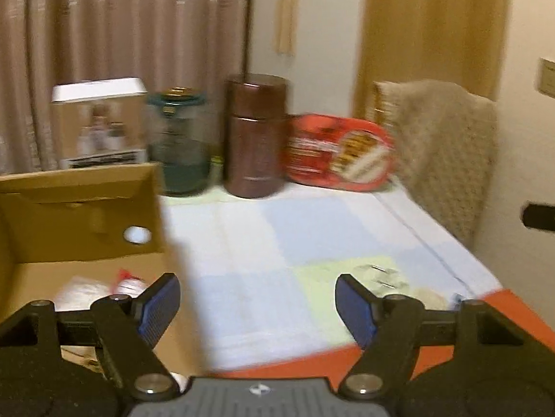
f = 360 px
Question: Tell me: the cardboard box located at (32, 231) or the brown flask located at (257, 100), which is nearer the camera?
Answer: The cardboard box.

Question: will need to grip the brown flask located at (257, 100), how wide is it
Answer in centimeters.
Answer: 10.1 cm

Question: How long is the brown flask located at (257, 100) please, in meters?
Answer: It measures roughly 0.205 m.

